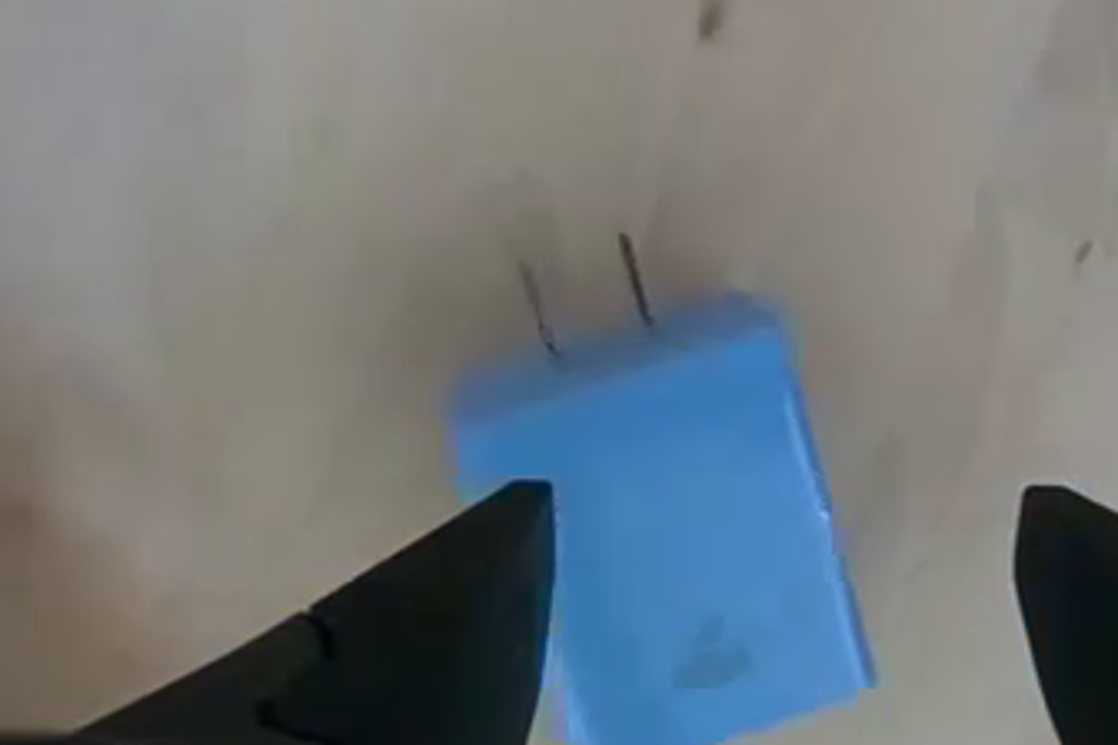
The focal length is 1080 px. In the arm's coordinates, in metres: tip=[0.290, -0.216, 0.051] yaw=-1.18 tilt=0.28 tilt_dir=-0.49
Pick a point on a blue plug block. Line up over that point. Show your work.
Blue plug block: at (673, 547)
Where the gripper would land: (703, 442)
Error right in the image: about -0.004 m
Error up in the image: about -0.015 m
Image right, in the arm's axes = (cos(yaw), sin(yaw)) = (cos(-1.18), sin(-1.18)) = (0.381, -0.925)
Image up, in the arm's axes = (-sin(yaw), cos(yaw)) = (0.925, 0.381)
Move = error right * image right + error up * image up = -0.004 * (0.381, -0.925) + (-0.015) * (0.925, 0.381) = (-0.015, -0.002) m
Goal = tip + move = (0.290, -0.216) + (-0.015, -0.002) = (0.275, -0.218) m
Distance to move = sqrt((-0.015)^2 + (-0.002)^2) = 0.015 m
Lined up already (within 0.02 m)? 0.015 < 0.02, so yes
